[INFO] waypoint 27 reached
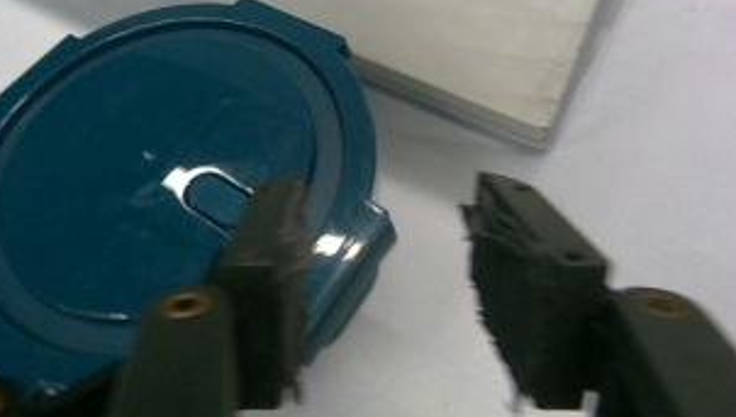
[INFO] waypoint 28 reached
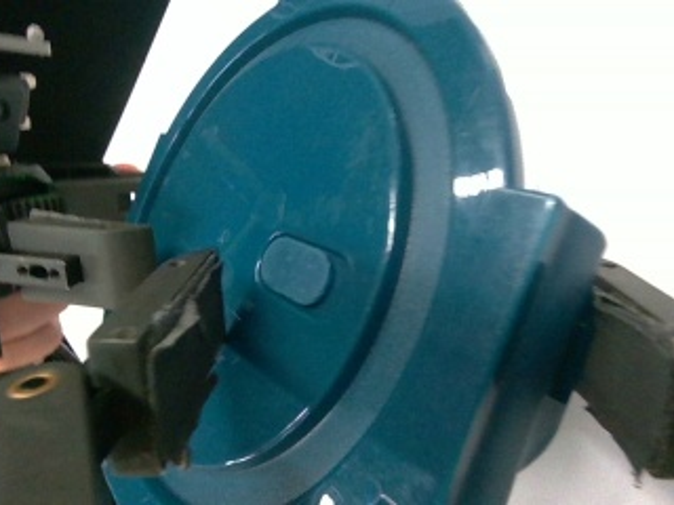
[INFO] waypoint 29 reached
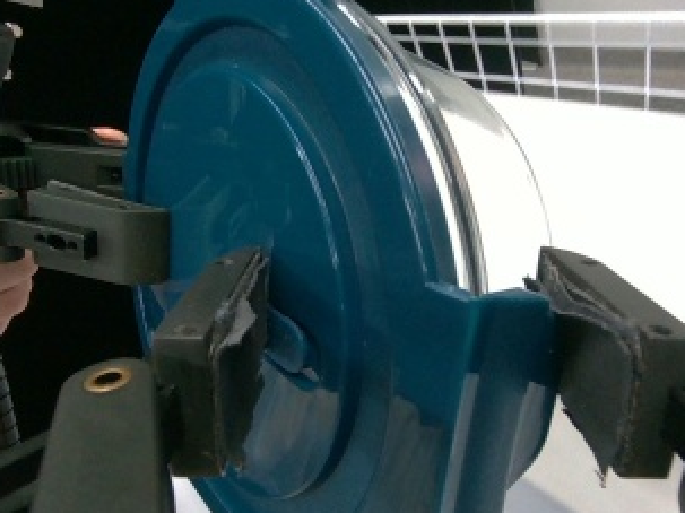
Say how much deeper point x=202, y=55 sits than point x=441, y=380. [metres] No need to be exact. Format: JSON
{"answer_m": 0.05}
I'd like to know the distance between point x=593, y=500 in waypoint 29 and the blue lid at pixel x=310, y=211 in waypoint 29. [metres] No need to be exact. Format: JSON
{"answer_m": 0.32}
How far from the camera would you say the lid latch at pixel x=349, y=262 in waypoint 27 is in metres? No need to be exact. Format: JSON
{"answer_m": 0.15}
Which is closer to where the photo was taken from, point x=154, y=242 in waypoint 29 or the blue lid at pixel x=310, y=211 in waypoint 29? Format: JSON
{"answer": "blue lid at pixel x=310, y=211 in waypoint 29"}
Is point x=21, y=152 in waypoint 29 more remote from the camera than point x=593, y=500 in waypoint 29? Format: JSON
{"answer": false}
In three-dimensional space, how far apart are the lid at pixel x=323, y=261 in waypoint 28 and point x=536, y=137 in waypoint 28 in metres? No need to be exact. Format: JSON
{"answer_m": 0.10}
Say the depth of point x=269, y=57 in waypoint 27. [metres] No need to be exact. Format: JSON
{"answer_m": 0.19}
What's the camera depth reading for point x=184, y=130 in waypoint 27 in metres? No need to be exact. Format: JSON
{"answer_m": 0.18}
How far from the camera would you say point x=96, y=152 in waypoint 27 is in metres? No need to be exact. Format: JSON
{"answer_m": 0.18}
